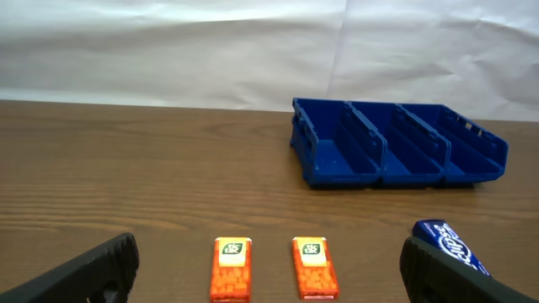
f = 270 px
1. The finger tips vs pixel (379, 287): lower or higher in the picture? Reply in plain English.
In the picture, the finger tips appear higher than pixel (379, 287).
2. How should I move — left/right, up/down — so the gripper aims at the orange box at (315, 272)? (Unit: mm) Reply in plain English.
44 mm to the right and 153 mm down, roughly.
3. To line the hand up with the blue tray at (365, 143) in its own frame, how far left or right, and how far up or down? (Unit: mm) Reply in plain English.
In gripper coordinates, pointing the fingers straight at the blue tray at (365, 143) calls for a shift of 133 mm to the right and 96 mm down.
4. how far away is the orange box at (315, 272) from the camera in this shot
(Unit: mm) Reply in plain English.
The depth is 270 mm.
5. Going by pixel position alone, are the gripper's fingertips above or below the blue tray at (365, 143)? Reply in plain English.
The gripper's fingertips appear below the blue tray at (365, 143) in the picture.
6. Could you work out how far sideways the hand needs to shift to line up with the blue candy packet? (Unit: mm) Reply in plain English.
Roughly 184 mm to the right.
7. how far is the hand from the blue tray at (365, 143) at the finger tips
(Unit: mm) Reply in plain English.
I estimate 350 mm.
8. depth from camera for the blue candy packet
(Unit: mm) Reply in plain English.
The camera is 312 mm from the blue candy packet.
